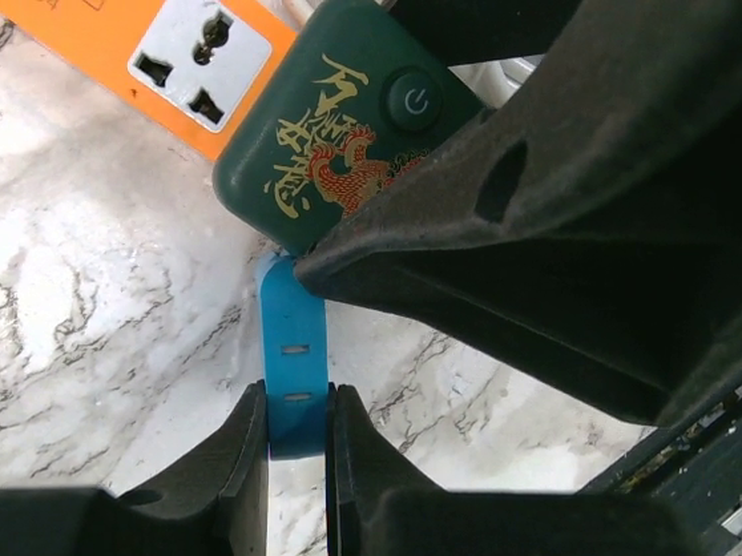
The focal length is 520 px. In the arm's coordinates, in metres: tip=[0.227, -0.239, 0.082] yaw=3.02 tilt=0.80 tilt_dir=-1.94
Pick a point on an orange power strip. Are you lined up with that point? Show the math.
Orange power strip: pixel (101, 36)
Where the gripper would land, going straight down: (307, 391)
Error right in the image ≈ -0.056 m
Error up in the image ≈ 0.104 m
Image right, in the arm's axes = (cos(yaw), sin(yaw)) = (cos(3.02), sin(3.02)) = (-0.993, 0.121)
Image up, in the arm's axes = (-sin(yaw), cos(yaw)) = (-0.121, -0.993)
Move = error right · image right + error up · image up = -0.056 · (-0.993, 0.121) + 0.104 · (-0.121, -0.993) = (0.043, -0.110) m
Target = tip + move = (0.227, -0.239) + (0.043, -0.110) = (0.270, -0.349) m
Distance to move = √(0.043² + (-0.110)²) = 0.118 m
Lined up (within 0.02 m)? 0.118 ≥ 0.02, so no
